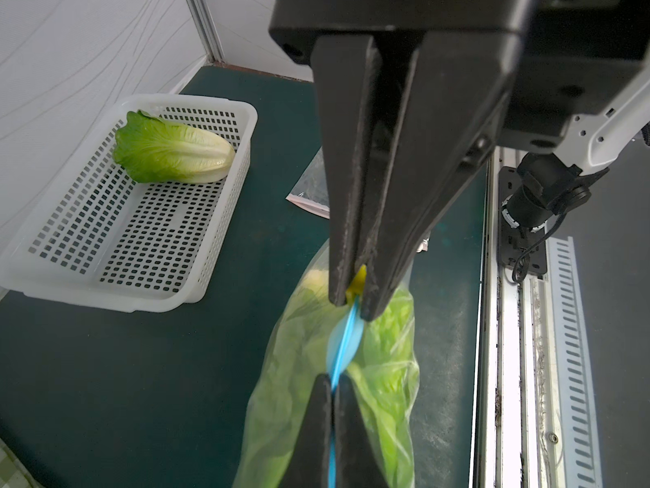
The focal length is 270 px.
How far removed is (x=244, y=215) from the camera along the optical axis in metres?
0.499

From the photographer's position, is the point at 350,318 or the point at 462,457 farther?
the point at 462,457

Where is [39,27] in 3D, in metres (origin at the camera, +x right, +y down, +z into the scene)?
(-0.436, -0.310, 0.419)

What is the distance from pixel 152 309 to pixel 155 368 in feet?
0.398

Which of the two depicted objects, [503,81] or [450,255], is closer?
[503,81]

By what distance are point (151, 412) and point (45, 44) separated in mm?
546

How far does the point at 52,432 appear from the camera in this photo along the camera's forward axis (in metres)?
0.368

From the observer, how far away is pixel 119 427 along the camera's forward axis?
0.367 metres

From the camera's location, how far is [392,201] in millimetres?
84

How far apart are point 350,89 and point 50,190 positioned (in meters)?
0.516

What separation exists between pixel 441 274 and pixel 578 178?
0.675ft

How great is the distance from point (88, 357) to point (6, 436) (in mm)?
111

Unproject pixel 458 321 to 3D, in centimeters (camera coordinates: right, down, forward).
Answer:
(19.8, 10.6, 40.6)

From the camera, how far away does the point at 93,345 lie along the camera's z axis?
16.25 inches

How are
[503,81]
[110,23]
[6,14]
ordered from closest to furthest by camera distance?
[503,81], [6,14], [110,23]

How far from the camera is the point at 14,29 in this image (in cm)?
39.7

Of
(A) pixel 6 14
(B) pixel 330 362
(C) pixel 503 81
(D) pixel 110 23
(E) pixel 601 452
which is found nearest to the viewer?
(C) pixel 503 81

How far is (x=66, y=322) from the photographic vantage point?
42.9 cm

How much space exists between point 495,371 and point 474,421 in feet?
0.224

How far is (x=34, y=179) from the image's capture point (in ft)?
1.525

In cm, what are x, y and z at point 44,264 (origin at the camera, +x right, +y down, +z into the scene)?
(-39.1, 2.6, 39.4)

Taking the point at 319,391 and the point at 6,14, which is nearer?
the point at 319,391

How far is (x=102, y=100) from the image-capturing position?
532 millimetres
